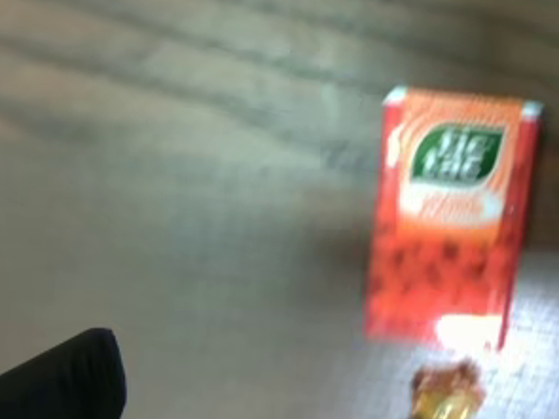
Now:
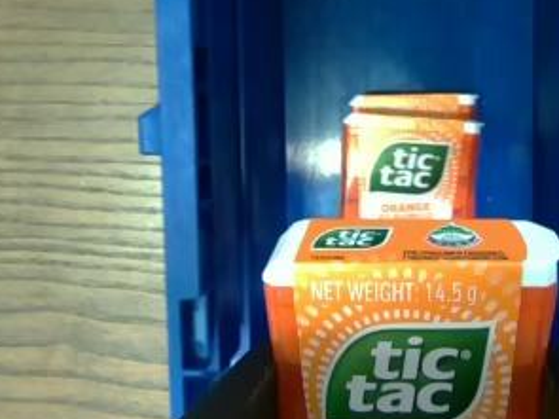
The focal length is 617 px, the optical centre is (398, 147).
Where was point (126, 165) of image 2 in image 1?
out of view
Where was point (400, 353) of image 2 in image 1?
moved
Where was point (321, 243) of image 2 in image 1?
moved
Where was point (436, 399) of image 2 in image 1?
moved
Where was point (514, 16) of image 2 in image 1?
out of view
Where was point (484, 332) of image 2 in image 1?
moved
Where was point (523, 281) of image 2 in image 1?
moved
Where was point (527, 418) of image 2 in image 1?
on the gripper
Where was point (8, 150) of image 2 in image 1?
out of view
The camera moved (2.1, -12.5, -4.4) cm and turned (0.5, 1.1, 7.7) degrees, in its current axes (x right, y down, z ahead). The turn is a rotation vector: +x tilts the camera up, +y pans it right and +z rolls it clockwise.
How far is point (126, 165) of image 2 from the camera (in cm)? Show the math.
Match in image 1: out of view, so can't triangulate
Depth ≈ 20.3 cm
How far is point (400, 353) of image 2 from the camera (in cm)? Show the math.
Match in image 1: it moved, so can't triangulate
Depth ≈ 7.6 cm
